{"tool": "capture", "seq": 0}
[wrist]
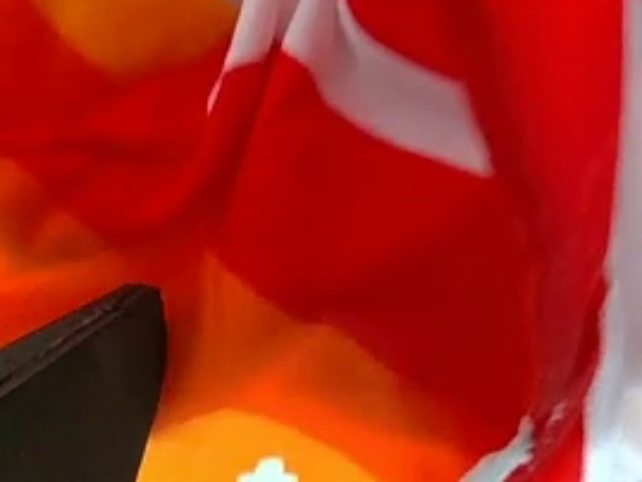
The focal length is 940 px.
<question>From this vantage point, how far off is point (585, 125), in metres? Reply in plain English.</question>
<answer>Close to 0.158m.</answer>
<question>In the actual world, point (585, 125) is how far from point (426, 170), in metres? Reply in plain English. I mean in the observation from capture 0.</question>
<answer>Close to 0.029m.</answer>
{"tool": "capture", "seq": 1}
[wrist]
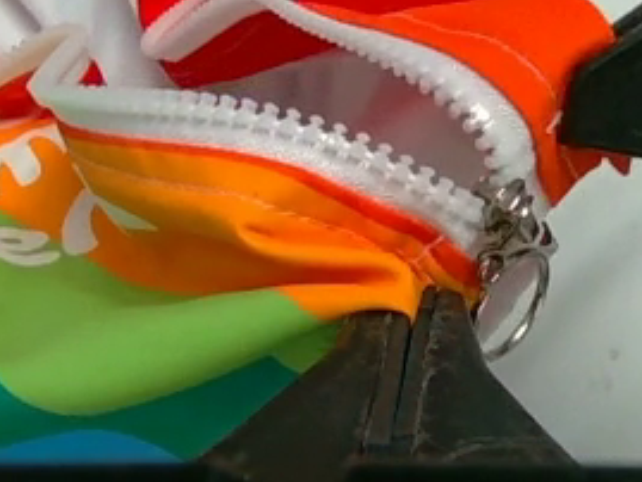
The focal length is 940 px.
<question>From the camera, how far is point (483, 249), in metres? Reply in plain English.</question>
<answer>Its depth is about 0.141m.</answer>
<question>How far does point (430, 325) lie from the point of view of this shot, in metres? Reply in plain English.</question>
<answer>The depth is 0.123m.</answer>
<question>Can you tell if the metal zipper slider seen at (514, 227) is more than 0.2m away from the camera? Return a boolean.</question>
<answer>False</answer>
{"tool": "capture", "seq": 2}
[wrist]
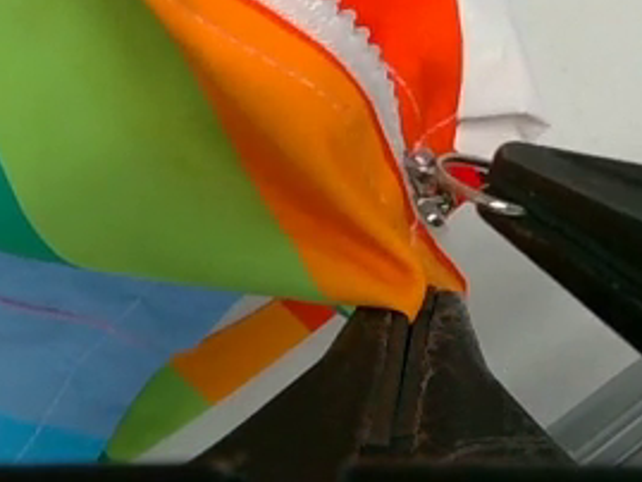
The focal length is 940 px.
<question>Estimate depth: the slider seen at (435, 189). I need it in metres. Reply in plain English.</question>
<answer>Approximately 0.151m.</answer>
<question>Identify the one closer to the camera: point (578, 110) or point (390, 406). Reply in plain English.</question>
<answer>Point (390, 406) is nearer.</answer>
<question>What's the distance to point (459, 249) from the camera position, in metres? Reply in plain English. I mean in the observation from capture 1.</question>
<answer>0.140m from the camera.</answer>
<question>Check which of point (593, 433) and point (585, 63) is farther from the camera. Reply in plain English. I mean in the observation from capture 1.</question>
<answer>I think point (593, 433).</answer>
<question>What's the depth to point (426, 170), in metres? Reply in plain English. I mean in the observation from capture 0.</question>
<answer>That's 0.163m.</answer>
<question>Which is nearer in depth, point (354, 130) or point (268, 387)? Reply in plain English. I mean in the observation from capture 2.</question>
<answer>Point (354, 130), I think.</answer>
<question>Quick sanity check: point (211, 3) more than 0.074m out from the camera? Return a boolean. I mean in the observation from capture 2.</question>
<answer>True</answer>
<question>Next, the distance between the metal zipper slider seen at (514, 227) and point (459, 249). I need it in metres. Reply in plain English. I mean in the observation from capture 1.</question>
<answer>It comes to 0.009m.</answer>
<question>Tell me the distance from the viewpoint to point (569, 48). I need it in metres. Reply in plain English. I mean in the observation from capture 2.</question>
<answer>Its depth is about 0.330m.</answer>
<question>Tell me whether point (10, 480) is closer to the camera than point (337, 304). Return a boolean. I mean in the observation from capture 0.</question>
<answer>True</answer>
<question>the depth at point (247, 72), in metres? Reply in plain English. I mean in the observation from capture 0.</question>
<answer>Point (247, 72) sits about 0.164m away.</answer>
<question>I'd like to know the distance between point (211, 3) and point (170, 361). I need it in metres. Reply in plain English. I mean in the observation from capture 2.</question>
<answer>approx 0.184m</answer>
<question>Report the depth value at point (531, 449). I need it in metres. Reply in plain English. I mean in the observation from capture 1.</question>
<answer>Somewhere near 0.082m.</answer>
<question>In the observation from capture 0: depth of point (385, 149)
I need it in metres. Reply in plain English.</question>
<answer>Close to 0.164m.</answer>
